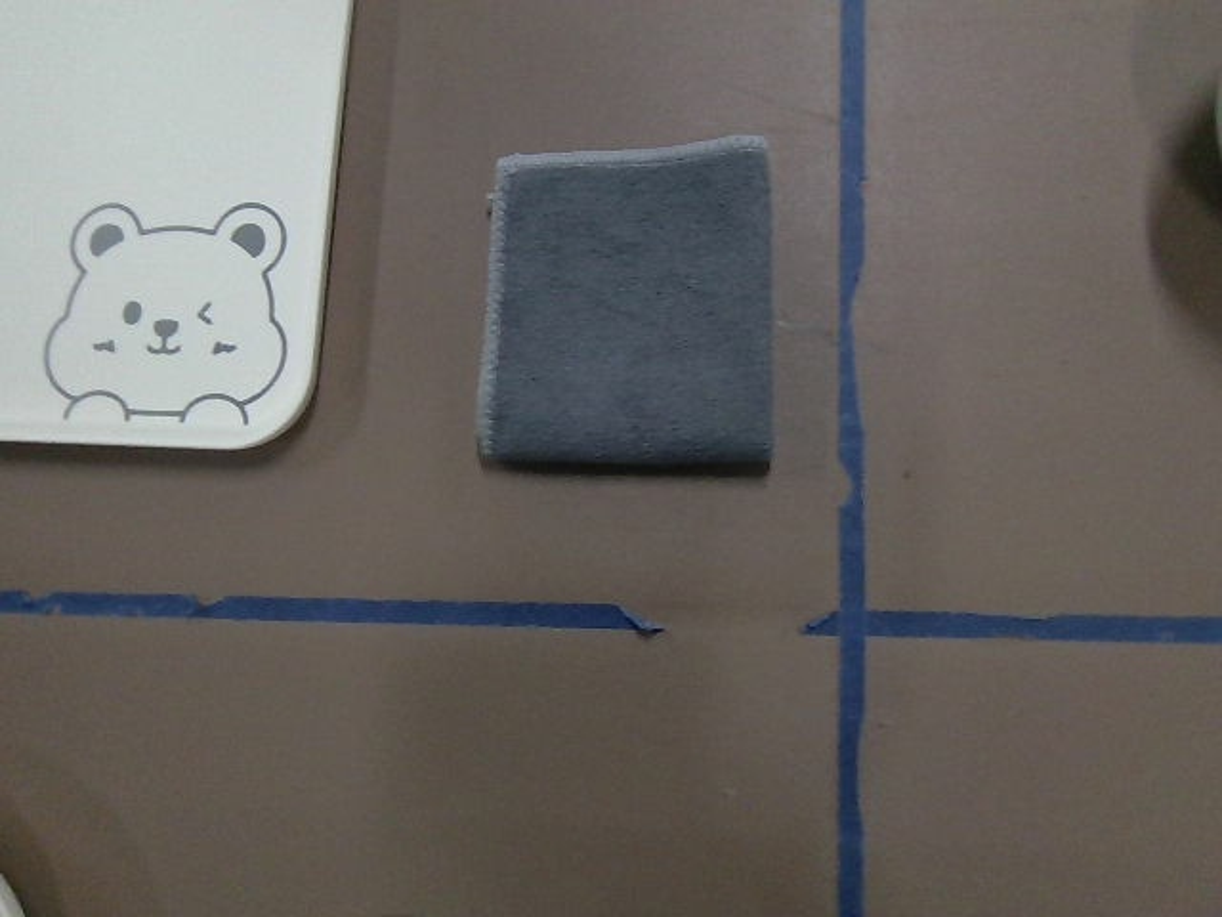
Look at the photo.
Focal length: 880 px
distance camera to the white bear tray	397 mm.
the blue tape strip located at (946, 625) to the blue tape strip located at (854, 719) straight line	50 mm.
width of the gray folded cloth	114 mm.
